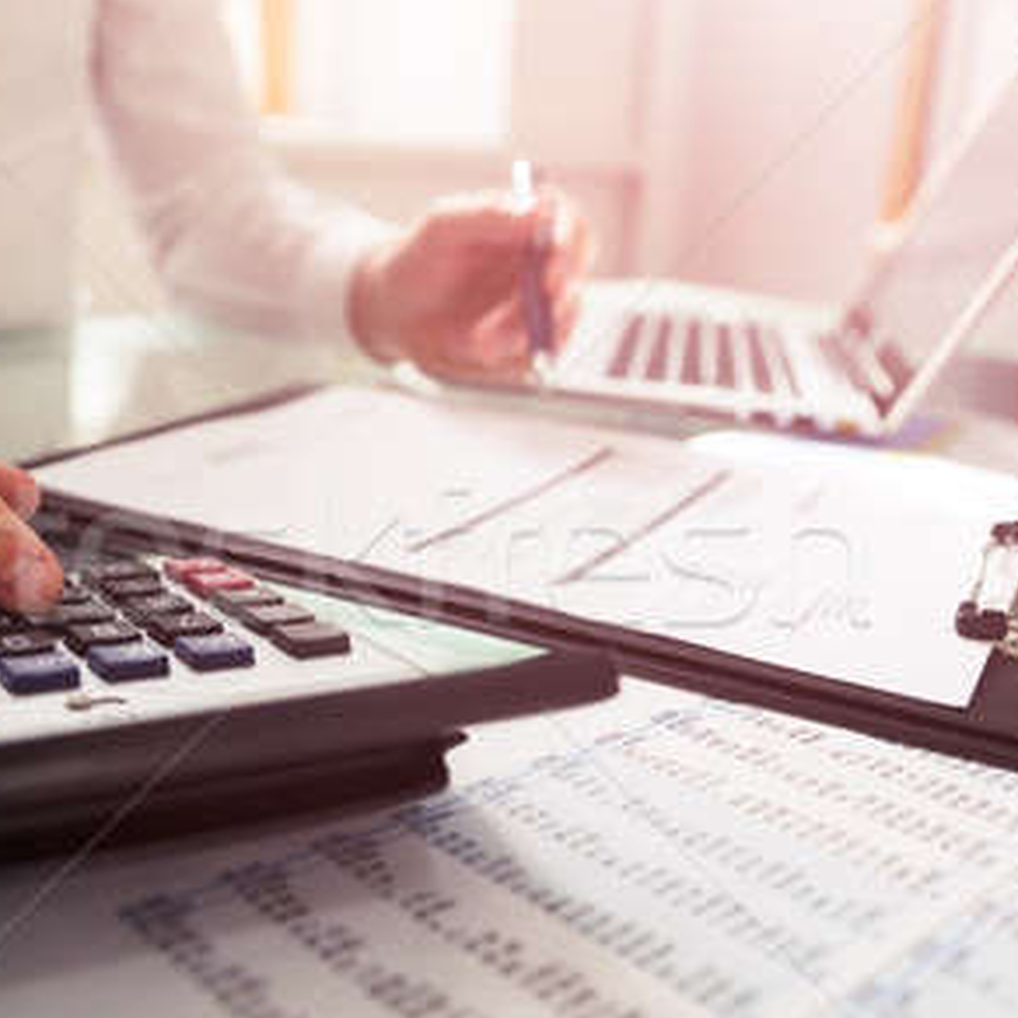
Which would the camera see as farther away: the white paper document located at (589,529) or the pen in hand located at (533,267)?
Answer:
the pen in hand
Which would the camera see as farther away: pixel (659,641) or pixel (152,753)?
Answer:
pixel (659,641)
What distance separates pixel (33,855) from the camera?
Answer:
approximately 0.239 metres
Depth to pixel (1,960), please.
Answer:
approximately 0.221 metres
Between the pen in hand located at (533,267) and the white paper document located at (589,529), what's the distance?
Answer:
approximately 0.210 metres
How long would a straight line from pixel (152,753) to pixel (33,855) be?
Answer:
approximately 0.028 metres
